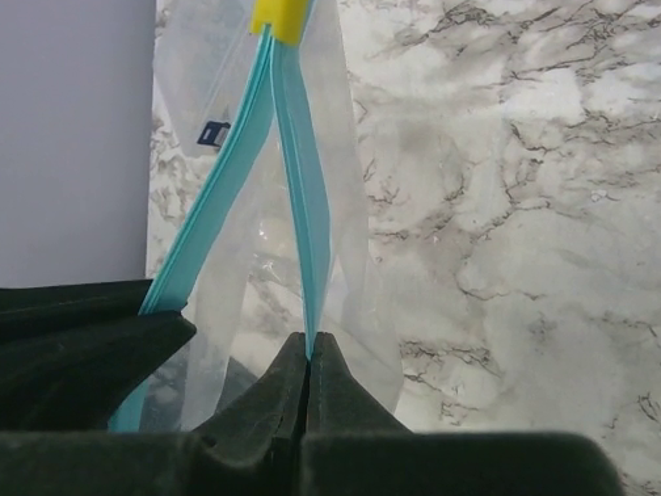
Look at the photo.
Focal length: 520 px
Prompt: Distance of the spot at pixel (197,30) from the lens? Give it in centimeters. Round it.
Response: approx. 49 centimeters

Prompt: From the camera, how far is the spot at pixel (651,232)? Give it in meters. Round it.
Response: approx. 0.23 meters

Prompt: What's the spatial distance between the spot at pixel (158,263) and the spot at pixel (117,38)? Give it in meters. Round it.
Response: approx. 0.30 meters

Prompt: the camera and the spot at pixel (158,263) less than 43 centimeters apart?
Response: no

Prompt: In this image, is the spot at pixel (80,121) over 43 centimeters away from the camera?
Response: yes

